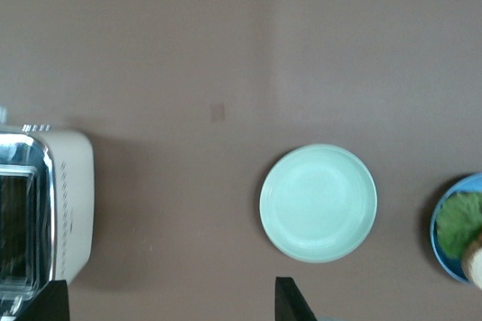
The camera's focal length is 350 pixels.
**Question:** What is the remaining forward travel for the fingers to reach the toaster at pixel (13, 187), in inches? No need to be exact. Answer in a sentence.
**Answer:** The along-axis distance from the fingertips to the toaster at pixel (13, 187) works out to 10 inches.

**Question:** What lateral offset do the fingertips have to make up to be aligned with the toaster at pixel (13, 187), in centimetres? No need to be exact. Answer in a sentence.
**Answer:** The side-to-side move that centers the gripper on the toaster at pixel (13, 187) is 22 centimetres to the left.

